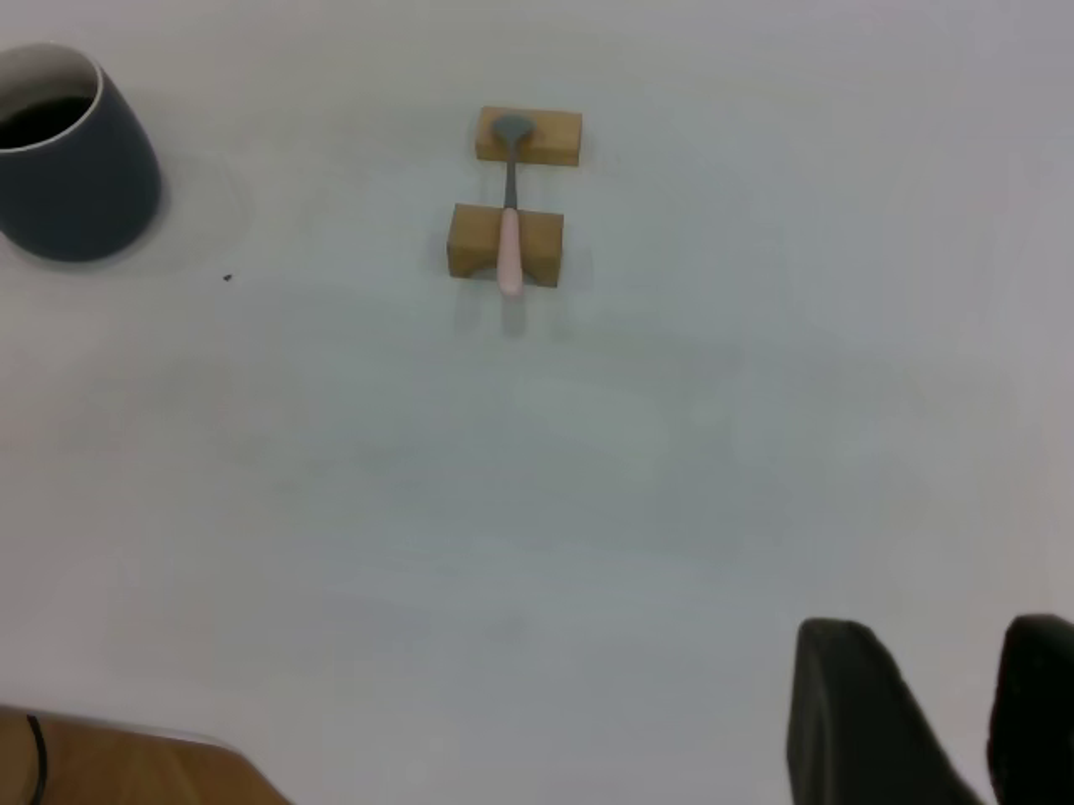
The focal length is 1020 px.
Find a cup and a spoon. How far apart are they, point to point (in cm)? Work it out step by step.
Cup: pixel (76, 185), depth ≈ 44.1 cm
Spoon: pixel (509, 237), depth ≈ 46.2 cm
Gap in the image plane ≈ 18.6 cm
Depth gap = 46.2 - 44.1 = 2.1 cm
Distance = √(gap in the image plane² + depth gap²) = √(18.6² + 2.1²) = 18.7 cm
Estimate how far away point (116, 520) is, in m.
0.422
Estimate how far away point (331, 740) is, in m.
0.380
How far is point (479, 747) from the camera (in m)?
0.380
